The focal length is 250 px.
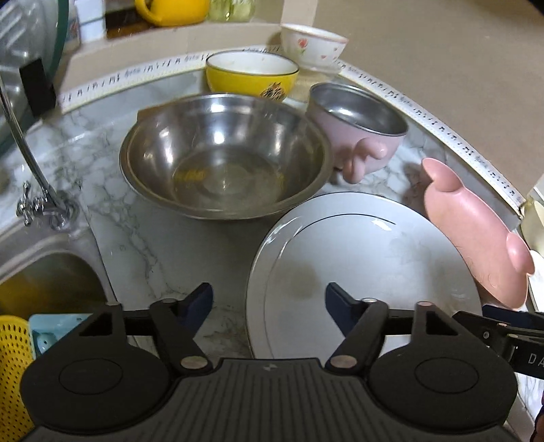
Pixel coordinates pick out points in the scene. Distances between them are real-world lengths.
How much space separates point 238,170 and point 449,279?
0.24 metres

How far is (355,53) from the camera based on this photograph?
37.5cm

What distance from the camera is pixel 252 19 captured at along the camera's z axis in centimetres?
35.8

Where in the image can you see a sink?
(47, 275)

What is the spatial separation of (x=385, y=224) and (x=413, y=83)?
0.28m

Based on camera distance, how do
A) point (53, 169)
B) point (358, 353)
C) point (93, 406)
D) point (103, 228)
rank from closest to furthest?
point (93, 406), point (358, 353), point (103, 228), point (53, 169)

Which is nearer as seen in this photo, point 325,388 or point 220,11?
point 325,388

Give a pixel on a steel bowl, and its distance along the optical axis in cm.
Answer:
(225, 153), 28.9 cm

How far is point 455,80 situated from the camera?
256 millimetres

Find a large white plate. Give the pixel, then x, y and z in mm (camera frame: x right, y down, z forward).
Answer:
[367,265], at (84, 34, 207)

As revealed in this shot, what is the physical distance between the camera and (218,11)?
1.023 feet

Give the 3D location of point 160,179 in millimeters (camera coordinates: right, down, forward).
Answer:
(-108, -47, 236)

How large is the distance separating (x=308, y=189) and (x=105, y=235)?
18.8cm

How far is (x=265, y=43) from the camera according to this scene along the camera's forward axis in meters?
0.38

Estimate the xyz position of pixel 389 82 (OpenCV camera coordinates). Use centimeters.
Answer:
(20.7, -24.7, 35.3)

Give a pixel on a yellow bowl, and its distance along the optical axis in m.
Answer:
(251, 74), 0.288 m

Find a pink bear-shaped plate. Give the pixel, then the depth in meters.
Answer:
(475, 231), 0.270 meters

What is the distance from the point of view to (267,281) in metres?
0.17

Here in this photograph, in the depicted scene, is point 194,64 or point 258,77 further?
point 194,64

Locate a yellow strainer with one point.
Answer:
(13, 367)

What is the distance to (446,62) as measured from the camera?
0.827 feet

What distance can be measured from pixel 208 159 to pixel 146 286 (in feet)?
0.52

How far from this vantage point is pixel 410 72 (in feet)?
1.03
